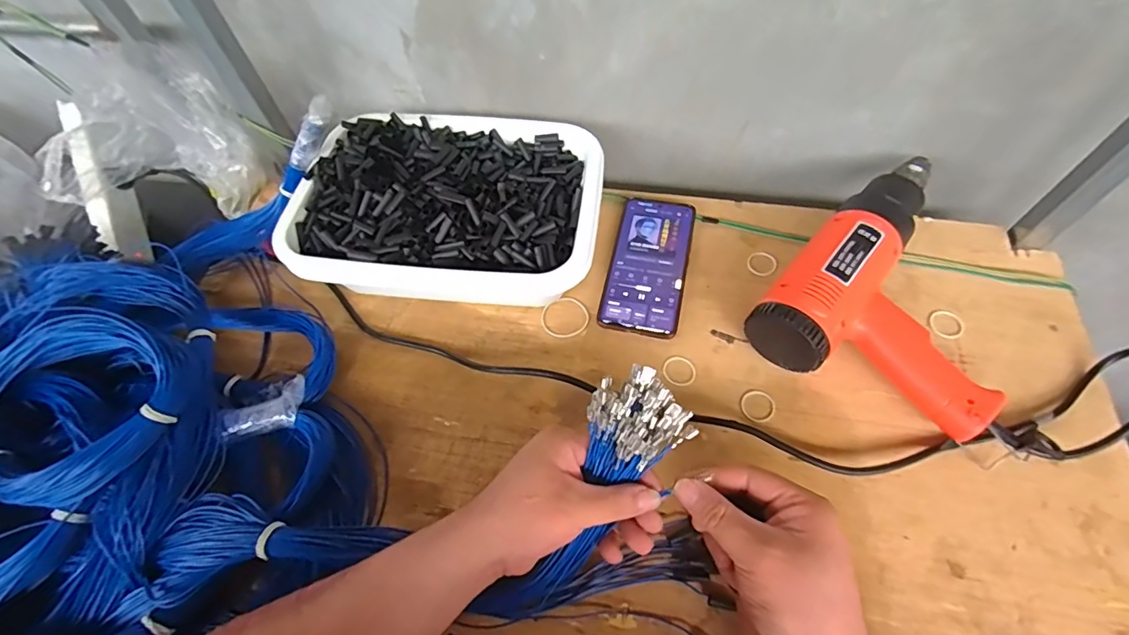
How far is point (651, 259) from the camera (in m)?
0.511
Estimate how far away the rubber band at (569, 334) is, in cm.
49.9
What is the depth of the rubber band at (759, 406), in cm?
44.0
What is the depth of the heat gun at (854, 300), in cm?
45.3
